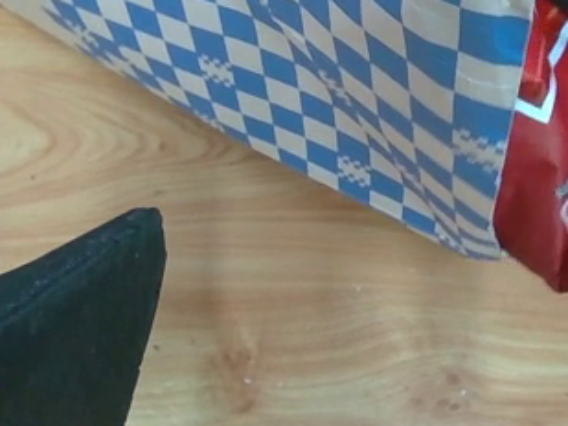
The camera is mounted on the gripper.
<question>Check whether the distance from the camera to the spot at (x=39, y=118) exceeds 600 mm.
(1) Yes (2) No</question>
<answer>2</answer>
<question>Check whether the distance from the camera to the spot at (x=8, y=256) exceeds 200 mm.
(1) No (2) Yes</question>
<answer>2</answer>
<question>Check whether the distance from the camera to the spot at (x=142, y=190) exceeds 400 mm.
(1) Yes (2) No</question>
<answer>2</answer>
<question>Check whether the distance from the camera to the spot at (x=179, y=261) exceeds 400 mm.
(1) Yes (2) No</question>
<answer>2</answer>
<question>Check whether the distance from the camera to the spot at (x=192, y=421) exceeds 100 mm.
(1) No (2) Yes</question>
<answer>2</answer>
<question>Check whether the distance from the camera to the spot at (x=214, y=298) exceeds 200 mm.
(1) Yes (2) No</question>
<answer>1</answer>
